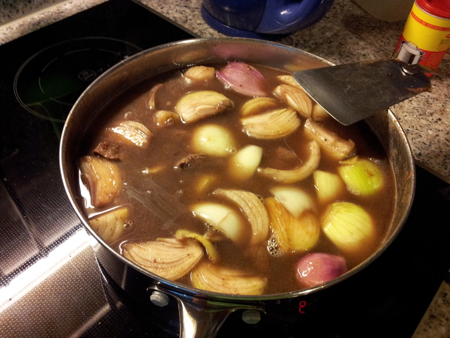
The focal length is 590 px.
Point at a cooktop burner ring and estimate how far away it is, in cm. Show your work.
Pixel: (65, 73)
Opposite edges: (19, 101), (124, 41)
Size in the image = √((124 - 19)² + (101 - 41)²) = 121 px
Actual size ≈ 11.8 cm
Distance from the camera = focal length · actual size / size in the image = 590 · 11.8 / 121 = 57.5 cm
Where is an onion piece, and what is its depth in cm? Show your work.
Pixel: (165, 256)
Opposite edges: (122, 253), (200, 258)
Size in the image = √((200 - 122)² + (258 - 253)²) = 78 px
Actual size ≈ 5.5 cm
Distance from the camera = focal length · actual size / size in the image = 590 · 5.5 / 78 = 41.6 cm
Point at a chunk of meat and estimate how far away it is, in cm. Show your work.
Pixel: (189, 160)
Opposite edges: (174, 167), (204, 154)
Size in the image = √((204 - 174)² + (167 - 154)²) = 33 px
Actual size ≈ 2.7 cm
Distance from the camera = focal length · actual size / size in the image = 590 · 2.7 / 33 = 48.3 cm
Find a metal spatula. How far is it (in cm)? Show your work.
Pixel: (363, 86)
Opposite edges: (305, 91), (429, 81)
Size in the image = √((429 - 305)² + (91 - 81)²) = 124 px
Actual size ≈ 10.0 cm
Distance from the camera = focal length · actual size / size in the image = 590 · 10.0 / 124 = 47.6 cm
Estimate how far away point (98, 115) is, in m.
0.511
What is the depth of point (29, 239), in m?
0.463
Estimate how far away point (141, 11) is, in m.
0.645
